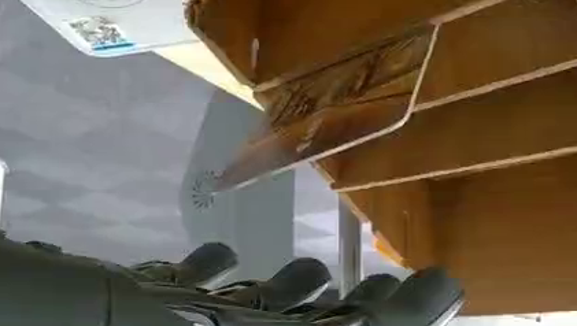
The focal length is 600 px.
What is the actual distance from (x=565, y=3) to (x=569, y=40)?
0.42 inches

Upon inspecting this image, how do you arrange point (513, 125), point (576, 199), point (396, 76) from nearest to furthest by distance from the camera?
point (396, 76) → point (513, 125) → point (576, 199)

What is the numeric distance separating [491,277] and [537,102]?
8.9cm

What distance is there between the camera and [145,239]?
4.110 metres

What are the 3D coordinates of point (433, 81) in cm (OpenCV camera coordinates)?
(4.1, -2.3, 16.6)

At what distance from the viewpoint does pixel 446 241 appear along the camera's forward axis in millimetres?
250

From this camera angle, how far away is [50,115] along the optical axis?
2319 mm

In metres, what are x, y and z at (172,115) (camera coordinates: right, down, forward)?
(-0.453, -0.184, 2.301)

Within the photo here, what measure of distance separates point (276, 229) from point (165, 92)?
935 millimetres

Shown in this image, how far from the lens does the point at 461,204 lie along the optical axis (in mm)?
251

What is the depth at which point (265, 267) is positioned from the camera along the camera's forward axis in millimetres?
1315

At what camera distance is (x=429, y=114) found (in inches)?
7.62

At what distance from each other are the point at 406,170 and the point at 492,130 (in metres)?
0.030

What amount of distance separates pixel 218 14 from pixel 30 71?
6.568 ft

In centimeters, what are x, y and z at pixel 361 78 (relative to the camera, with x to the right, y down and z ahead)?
(1.8, -2.1, 14.5)

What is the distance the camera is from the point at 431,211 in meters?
0.257

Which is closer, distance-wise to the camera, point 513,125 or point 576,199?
point 513,125

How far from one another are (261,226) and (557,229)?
1.134 m

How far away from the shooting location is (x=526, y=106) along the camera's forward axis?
0.564 ft

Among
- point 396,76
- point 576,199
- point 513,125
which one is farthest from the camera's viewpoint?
point 576,199

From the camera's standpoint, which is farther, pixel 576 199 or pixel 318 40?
pixel 576 199

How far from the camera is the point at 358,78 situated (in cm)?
14.6
